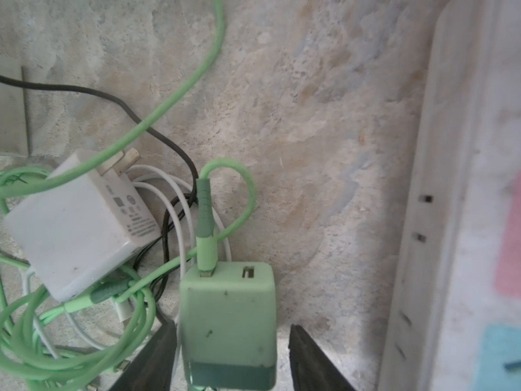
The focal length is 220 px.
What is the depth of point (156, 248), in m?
0.128
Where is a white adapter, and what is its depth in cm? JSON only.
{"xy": [78, 227], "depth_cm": 9.8}
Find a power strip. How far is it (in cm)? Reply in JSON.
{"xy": [471, 336], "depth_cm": 6.5}
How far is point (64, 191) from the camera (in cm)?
9.8
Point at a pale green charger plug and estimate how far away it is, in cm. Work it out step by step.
Pixel: (228, 323)
Opposite edges: (180, 285), (274, 284)
Apparent size = sqrt((274 - 180)^2 + (285 - 284)^2) = 94 px
True size: about 3.7 cm
Distance from the camera = focal length * true size / apparent size = 220 * 3.7 / 94 = 8.7 cm
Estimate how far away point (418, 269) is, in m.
0.076
